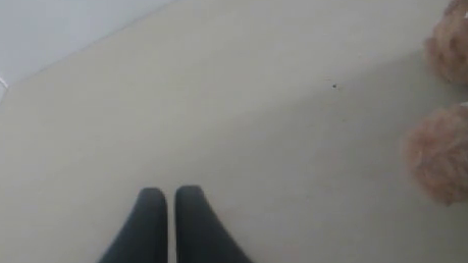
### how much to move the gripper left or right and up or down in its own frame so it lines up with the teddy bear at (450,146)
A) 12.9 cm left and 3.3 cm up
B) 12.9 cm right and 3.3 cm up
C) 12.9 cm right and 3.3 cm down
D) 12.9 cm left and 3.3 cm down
C

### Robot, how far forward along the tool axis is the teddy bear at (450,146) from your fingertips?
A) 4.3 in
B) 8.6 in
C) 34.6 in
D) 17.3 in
A

